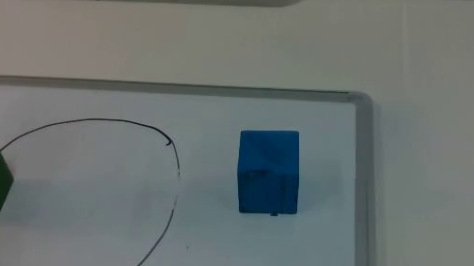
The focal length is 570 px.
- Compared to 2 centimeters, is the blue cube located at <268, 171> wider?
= Yes.
